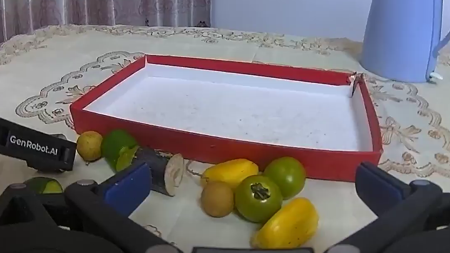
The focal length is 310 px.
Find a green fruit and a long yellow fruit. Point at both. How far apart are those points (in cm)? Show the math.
Green fruit: at (287, 172), depth ≈ 22.9 cm
Long yellow fruit: at (231, 172), depth ≈ 23.6 cm
Difference across the image ≈ 4.2 cm
Depth difference = 23.6 − 22.9 = 0.7 cm
Total distance = √(difference across the image² + depth difference²) = √(4.2² + 0.7²) = 4.3 cm
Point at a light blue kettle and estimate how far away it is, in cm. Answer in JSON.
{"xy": [402, 43], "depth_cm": 49.5}
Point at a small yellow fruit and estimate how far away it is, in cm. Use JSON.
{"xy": [90, 140], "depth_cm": 25.7}
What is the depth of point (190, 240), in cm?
19.3
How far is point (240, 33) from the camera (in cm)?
73.6
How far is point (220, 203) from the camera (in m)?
0.210
